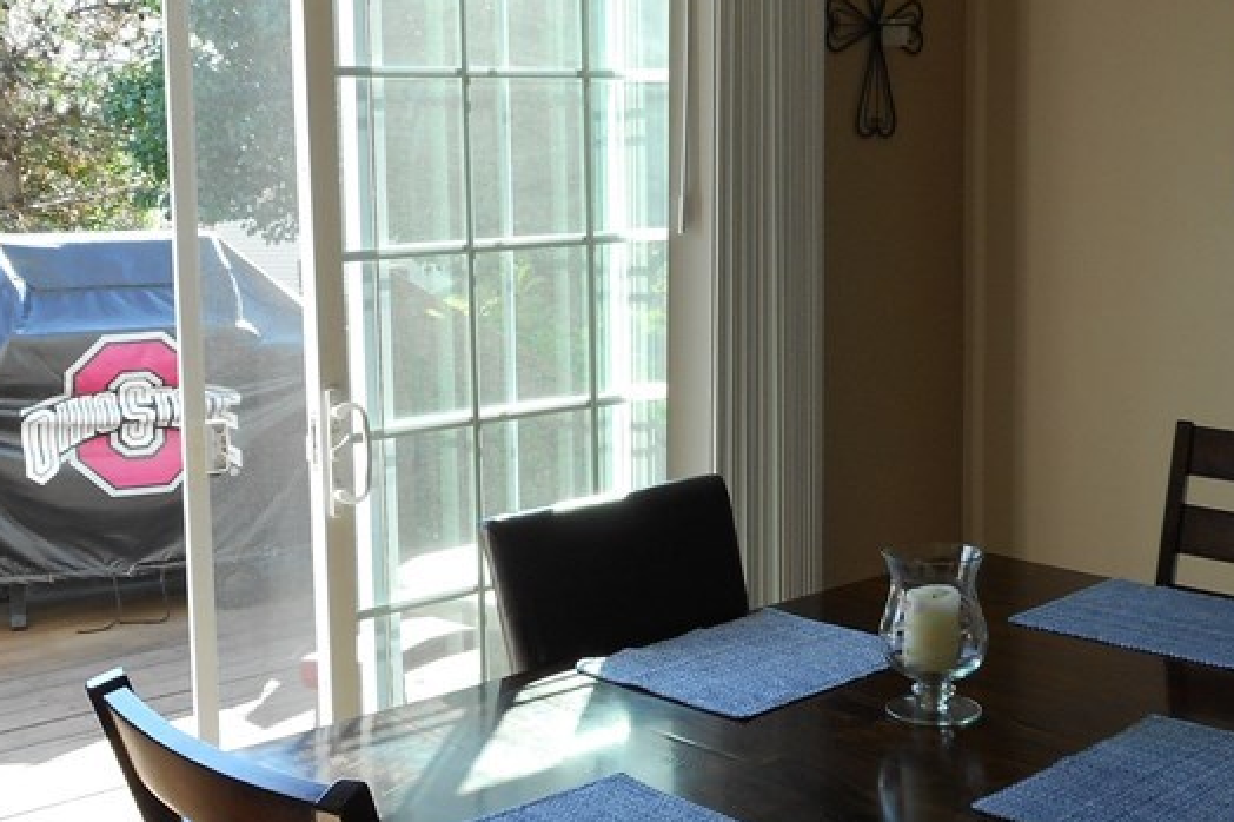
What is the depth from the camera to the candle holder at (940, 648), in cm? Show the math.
Edges: (937, 549), (945, 729)
True span parallel to the image plane ≈ 23.7 cm
Span in the image = sqrt((945 - 937)^2 + (729 - 549)^2) = 180 px
Focal length ≈ 1740 px
Depth = focal length * true span / span in the image = 1740 * 23.7 / 180 = 229.1 cm
